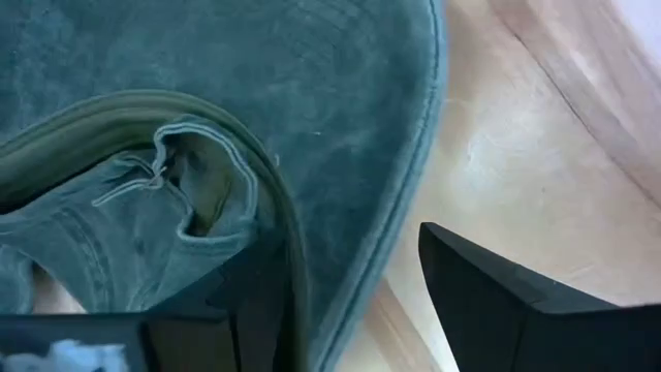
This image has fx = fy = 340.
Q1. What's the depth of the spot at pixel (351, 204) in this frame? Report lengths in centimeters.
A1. The distance between the lens and the spot at pixel (351, 204) is 12.0cm.

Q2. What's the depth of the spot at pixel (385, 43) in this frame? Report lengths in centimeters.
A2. The distance between the lens and the spot at pixel (385, 43) is 11.1cm.

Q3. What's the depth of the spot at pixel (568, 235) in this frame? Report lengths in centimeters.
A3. The distance between the lens and the spot at pixel (568, 235) is 10.0cm.

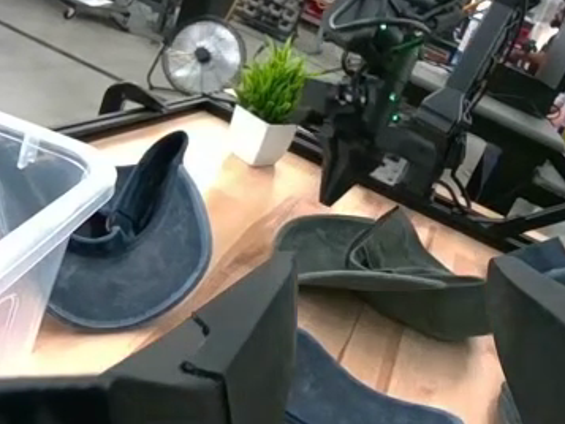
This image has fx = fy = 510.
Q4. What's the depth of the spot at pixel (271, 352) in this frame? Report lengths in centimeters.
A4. The distance between the lens and the spot at pixel (271, 352) is 8.3cm.

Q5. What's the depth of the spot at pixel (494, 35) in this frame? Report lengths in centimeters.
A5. The distance between the lens and the spot at pixel (494, 35) is 64.7cm.

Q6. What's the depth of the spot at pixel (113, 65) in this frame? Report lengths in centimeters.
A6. The distance between the lens and the spot at pixel (113, 65) is 324.0cm.

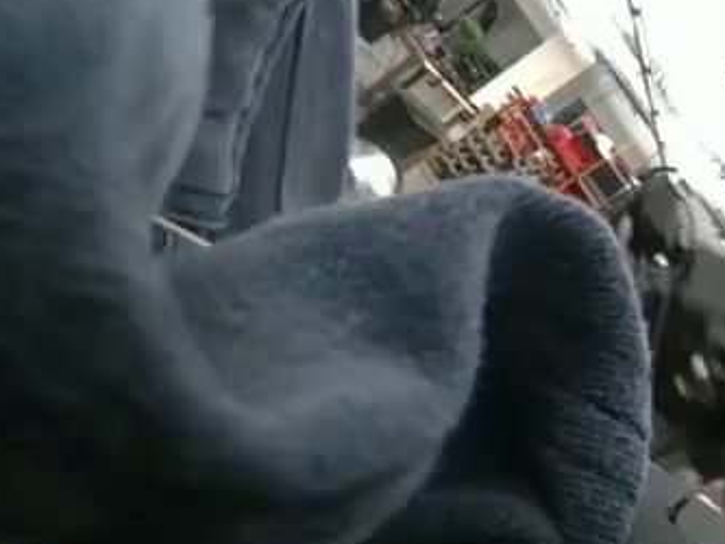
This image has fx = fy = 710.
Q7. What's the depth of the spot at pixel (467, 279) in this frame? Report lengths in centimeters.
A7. The distance between the lens and the spot at pixel (467, 279) is 7.8cm.

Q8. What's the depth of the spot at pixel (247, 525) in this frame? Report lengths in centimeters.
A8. The distance between the lens and the spot at pixel (247, 525) is 6.7cm.

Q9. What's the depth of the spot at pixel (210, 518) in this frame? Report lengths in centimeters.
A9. The distance between the lens and the spot at pixel (210, 518) is 6.7cm.

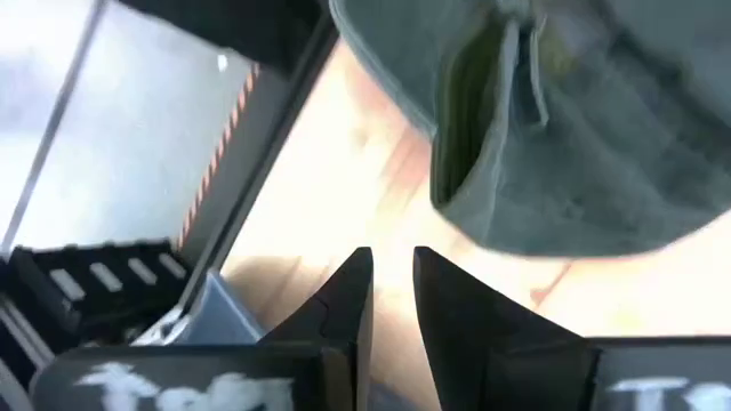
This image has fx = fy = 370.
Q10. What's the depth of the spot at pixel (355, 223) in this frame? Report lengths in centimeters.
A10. The distance between the lens and the spot at pixel (355, 223) is 23.3cm.

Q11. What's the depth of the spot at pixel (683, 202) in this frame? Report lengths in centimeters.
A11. The distance between the lens and the spot at pixel (683, 202) is 16.7cm.

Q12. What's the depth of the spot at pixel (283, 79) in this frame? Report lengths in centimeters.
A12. The distance between the lens and the spot at pixel (283, 79) is 25.1cm.

